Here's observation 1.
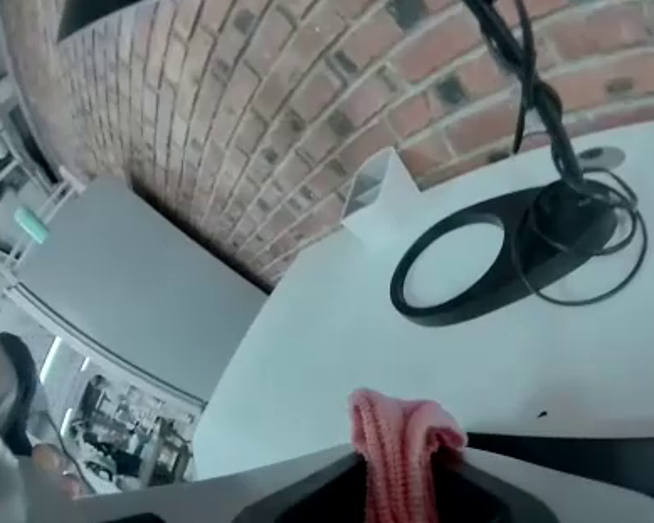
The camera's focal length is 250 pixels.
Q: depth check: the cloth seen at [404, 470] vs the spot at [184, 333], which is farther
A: The spot at [184, 333]
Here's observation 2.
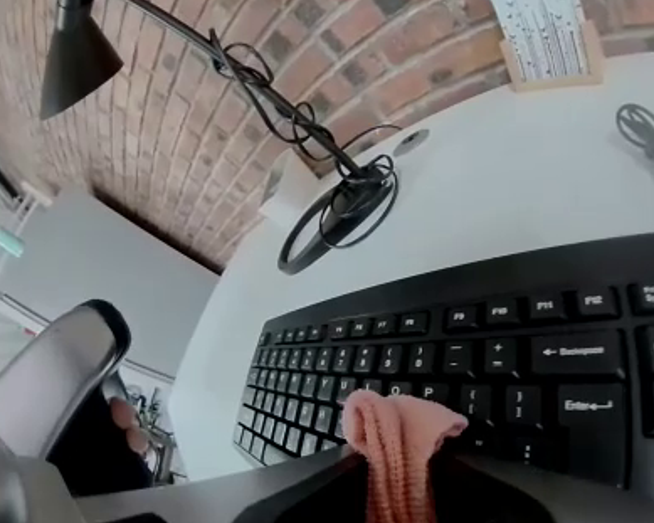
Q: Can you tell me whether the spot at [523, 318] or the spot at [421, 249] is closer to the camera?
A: The spot at [523, 318]
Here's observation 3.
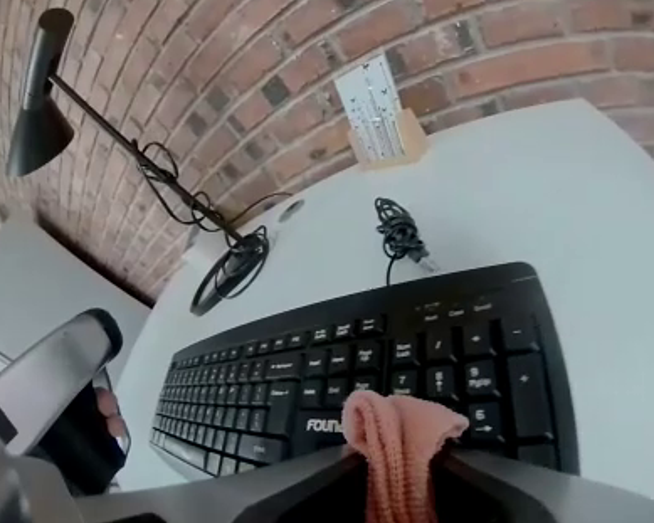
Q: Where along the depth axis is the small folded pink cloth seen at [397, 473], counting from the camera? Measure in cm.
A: 7.2 centimetres
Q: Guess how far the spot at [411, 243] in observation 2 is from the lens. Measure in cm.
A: 20.3 centimetres
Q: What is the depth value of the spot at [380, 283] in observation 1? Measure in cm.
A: 30.3 centimetres
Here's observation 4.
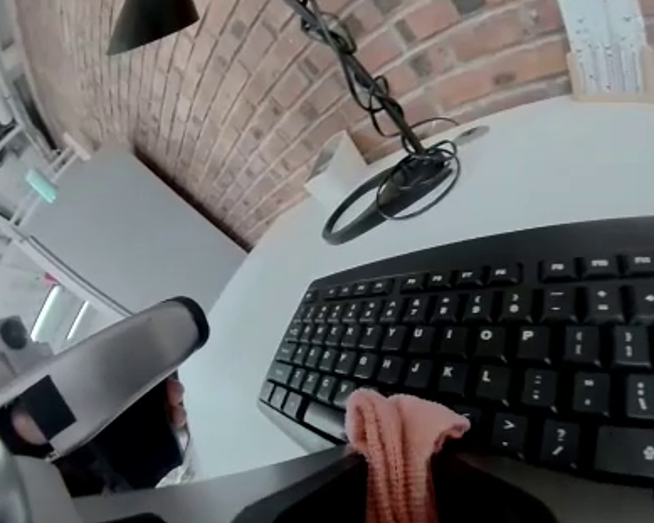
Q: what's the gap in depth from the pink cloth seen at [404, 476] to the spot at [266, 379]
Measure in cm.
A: 15.5 centimetres
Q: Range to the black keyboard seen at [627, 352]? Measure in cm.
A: 4.4 centimetres
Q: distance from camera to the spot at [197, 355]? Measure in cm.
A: 58.1 centimetres
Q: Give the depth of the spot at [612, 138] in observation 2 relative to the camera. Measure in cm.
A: 10.5 centimetres
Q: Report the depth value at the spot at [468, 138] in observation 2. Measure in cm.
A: 23.8 centimetres
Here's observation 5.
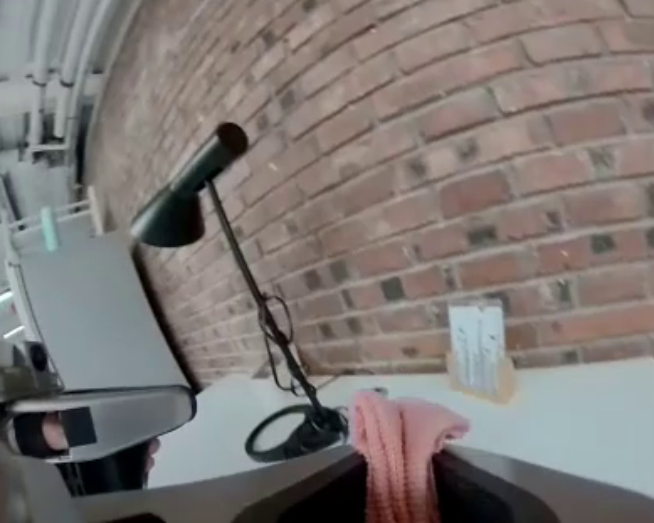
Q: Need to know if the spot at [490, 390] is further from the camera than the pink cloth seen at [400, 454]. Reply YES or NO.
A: YES
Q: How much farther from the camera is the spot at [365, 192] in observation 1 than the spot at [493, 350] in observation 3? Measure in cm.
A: 35.3 centimetres
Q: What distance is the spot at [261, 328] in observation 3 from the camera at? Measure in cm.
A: 22.5 centimetres
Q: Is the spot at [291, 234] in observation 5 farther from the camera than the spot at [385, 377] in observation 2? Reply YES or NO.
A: YES
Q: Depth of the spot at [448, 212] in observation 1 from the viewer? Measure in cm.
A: 30.2 centimetres
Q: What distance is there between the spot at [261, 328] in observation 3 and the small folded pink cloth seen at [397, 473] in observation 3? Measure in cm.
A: 17.5 centimetres
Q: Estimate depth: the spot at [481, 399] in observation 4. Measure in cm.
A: 7.7 centimetres
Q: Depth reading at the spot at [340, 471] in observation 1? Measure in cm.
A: 6.8 centimetres
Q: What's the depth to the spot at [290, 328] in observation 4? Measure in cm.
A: 24.4 centimetres
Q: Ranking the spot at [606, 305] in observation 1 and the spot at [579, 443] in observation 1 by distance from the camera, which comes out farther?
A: The spot at [606, 305] in observation 1
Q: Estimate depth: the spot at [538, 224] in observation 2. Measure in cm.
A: 12.0 centimetres
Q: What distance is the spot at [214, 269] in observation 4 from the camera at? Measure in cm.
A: 112.4 centimetres
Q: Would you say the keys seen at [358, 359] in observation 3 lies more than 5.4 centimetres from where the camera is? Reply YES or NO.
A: YES
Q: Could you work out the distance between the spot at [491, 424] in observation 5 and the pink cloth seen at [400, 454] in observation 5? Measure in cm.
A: 26.5 centimetres
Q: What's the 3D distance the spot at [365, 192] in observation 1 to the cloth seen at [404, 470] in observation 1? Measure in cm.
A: 42.0 centimetres
